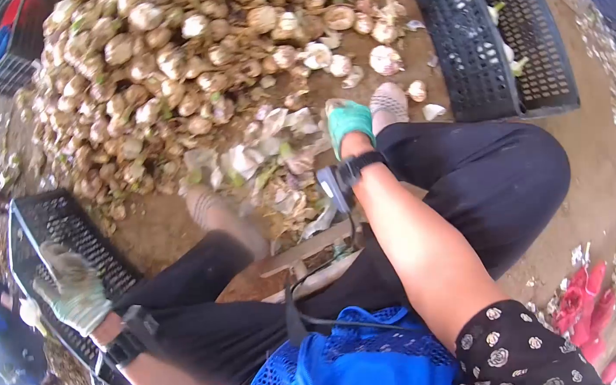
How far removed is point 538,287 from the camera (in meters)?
0.724

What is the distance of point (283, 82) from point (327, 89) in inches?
3.87

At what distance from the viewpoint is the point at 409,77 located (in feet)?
1.861

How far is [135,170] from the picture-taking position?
48.6cm

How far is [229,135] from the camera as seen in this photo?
0.566m

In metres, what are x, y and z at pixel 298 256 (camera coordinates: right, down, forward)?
(-0.023, 0.142, 0.586)

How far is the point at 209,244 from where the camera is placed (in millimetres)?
513

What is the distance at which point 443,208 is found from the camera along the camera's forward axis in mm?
287

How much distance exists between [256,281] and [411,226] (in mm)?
457

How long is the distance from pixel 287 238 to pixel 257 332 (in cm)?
26.4

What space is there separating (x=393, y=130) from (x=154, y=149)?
50.4 cm

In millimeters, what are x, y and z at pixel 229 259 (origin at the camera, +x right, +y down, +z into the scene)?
(-150, 127, 481)

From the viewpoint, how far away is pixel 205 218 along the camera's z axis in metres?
0.557

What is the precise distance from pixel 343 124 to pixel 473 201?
0.188 meters

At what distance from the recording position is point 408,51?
552 millimetres

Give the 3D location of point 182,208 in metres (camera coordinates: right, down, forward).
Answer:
(-0.303, 0.039, 0.590)

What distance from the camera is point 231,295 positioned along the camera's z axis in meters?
0.621
